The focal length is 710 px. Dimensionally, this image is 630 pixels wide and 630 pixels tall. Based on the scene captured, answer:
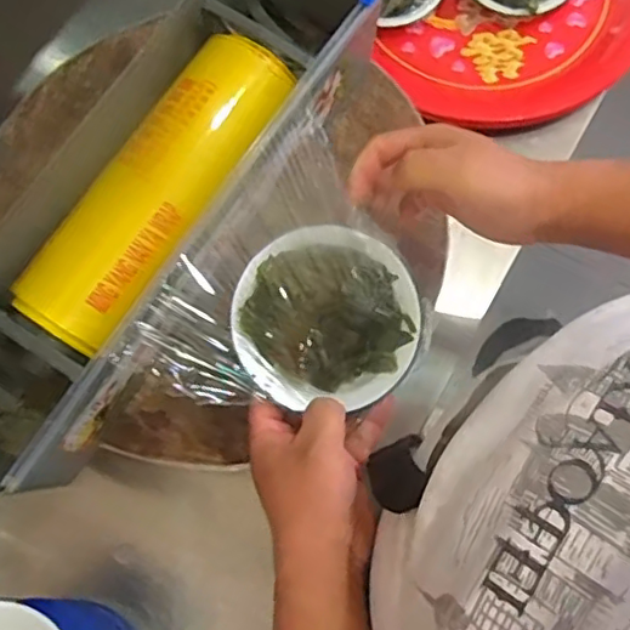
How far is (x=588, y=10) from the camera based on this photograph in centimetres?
75.3

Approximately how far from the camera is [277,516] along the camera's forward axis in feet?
1.479

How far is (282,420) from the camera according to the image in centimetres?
50.3

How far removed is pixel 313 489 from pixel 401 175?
208 millimetres

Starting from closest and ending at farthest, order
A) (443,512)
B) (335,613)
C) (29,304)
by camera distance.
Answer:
1. (443,512)
2. (335,613)
3. (29,304)

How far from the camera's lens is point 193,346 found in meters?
0.492

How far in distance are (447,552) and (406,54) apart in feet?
1.886

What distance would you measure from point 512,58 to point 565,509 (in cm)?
59.6

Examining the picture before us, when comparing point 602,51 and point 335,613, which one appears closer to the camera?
point 335,613

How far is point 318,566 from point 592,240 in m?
0.272

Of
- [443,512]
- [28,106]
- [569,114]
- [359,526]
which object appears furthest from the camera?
[569,114]

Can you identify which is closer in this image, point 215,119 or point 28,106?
point 215,119

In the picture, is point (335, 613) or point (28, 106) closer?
point (335, 613)

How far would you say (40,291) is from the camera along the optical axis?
520mm

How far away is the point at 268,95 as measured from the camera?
551 millimetres

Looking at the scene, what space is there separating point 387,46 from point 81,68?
0.313 metres

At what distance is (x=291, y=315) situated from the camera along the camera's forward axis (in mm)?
491

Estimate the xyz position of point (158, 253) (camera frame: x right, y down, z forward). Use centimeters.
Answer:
(-11.7, -4.7, 53.1)

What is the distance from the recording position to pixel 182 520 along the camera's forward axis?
27.63 inches

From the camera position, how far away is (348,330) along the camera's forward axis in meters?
0.490

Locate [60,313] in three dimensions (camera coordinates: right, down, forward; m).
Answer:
(-0.183, -0.001, 0.514)

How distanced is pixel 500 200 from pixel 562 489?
21.9 centimetres

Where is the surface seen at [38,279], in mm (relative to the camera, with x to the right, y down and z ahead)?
(-203, -26, 524)
